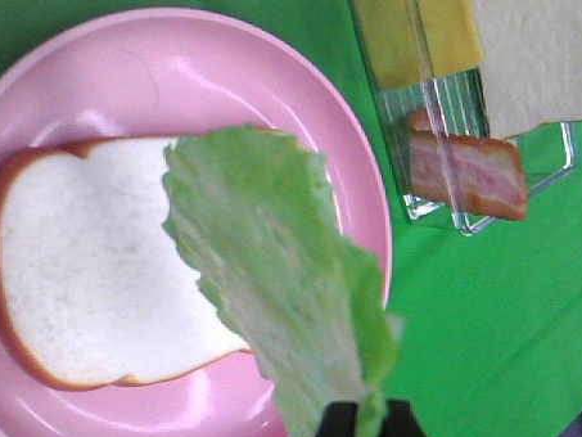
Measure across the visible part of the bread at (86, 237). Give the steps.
Actual size ≈ 9.5 cm
Opposite edges: (55, 150), (139, 383)
Apparent size = √((139 − 55)² + (383 − 150)²) = 248 px
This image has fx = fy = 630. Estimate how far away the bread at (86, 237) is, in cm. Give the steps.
Distance from the camera = focal length × actual size / apparent size = 630 × 9.5 / 248 = 24.1 cm
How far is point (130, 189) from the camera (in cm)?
24.7
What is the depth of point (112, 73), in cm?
25.2
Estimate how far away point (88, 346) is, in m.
0.243
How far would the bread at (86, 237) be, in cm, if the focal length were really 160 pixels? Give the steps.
Distance from the camera = focal length × actual size / apparent size = 160 × 9.5 / 248 = 6.1 cm
